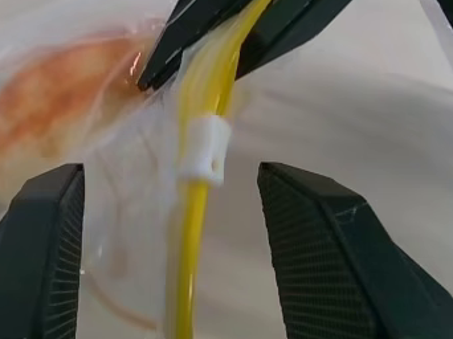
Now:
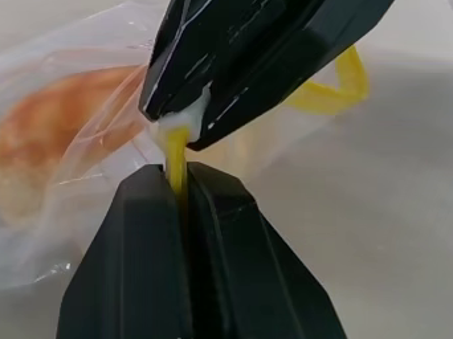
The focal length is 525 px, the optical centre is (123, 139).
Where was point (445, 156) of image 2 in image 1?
[423, 186]
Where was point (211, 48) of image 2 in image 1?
moved
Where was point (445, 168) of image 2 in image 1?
[422, 198]
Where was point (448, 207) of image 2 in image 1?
[423, 238]
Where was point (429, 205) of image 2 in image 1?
[405, 235]
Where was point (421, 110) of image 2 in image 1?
[402, 137]
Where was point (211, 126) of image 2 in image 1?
moved
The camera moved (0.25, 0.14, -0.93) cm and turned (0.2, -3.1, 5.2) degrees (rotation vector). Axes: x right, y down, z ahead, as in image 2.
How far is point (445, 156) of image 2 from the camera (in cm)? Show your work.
Same point in image 1: (423, 186)
Lens distortion: too large to triangulate
Estimated depth ≈ 24.2 cm
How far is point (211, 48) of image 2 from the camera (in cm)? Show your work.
Same point in image 1: it moved, so can't triangulate
Estimated depth ≈ 8.8 cm
